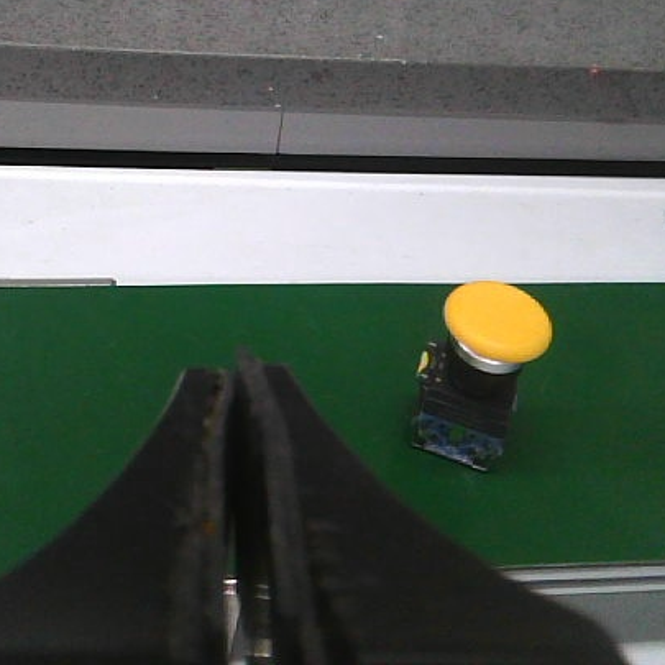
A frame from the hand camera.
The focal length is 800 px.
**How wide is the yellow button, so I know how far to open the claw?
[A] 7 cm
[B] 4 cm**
[B]

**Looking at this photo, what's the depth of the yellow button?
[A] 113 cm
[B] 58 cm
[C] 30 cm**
[C]

